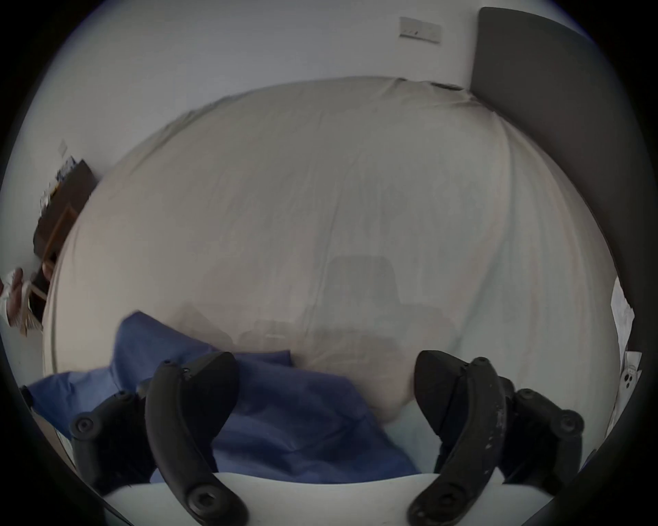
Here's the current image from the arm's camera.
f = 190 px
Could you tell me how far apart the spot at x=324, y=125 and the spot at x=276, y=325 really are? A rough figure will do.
11 inches

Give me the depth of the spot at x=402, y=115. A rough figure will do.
11 inches

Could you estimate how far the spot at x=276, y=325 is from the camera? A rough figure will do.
5 inches

